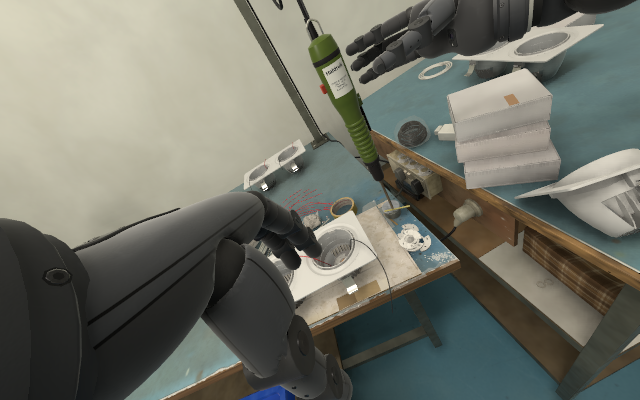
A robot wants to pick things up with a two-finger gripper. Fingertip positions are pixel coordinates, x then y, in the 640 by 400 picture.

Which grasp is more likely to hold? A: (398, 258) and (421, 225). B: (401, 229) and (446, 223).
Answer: A

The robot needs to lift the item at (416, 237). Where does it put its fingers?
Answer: [[394, 246], [427, 235]]

